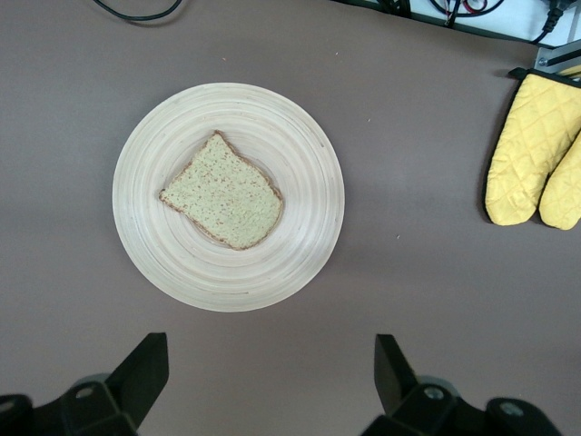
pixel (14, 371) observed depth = 49.4cm
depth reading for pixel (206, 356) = 53.3cm
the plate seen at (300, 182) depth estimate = 49.8cm
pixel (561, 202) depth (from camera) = 54.8cm
